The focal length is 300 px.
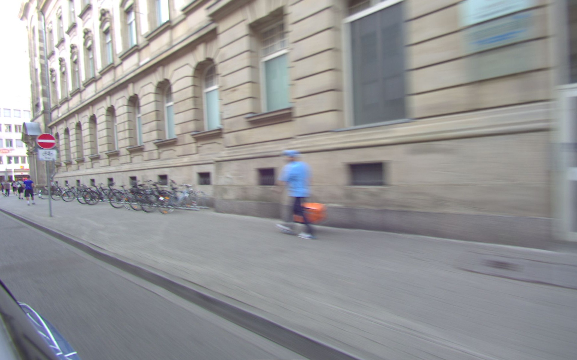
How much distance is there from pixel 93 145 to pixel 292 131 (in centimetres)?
1925

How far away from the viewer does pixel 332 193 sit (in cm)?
662

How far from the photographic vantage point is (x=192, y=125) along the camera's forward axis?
40.7 feet

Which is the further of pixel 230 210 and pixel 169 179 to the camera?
pixel 169 179

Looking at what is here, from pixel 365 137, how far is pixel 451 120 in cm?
157

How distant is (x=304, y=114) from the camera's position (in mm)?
7501

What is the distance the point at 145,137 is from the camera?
15.4 meters

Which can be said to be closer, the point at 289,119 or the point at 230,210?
the point at 289,119

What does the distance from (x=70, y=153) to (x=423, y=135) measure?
2945 centimetres

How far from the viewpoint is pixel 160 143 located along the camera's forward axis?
1409cm

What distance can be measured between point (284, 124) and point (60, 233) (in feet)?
22.2

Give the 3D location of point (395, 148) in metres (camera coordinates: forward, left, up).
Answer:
(5.75, -2.13, 0.58)

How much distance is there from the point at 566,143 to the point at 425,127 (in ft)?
6.34

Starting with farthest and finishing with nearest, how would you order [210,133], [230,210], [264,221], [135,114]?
1. [135,114]
2. [210,133]
3. [230,210]
4. [264,221]

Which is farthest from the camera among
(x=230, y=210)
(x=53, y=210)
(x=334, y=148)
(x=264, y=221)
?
(x=53, y=210)

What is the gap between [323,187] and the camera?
22.3ft

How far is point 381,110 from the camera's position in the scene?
21.9 ft

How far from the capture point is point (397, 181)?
575 cm

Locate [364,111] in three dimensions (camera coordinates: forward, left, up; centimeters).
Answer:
(693, -186, 152)

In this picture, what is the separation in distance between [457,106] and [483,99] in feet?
1.30

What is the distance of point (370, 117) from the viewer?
6.84 meters

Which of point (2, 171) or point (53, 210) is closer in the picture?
point (53, 210)

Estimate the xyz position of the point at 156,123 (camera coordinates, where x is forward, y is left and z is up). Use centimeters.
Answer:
(1465, 622, 265)
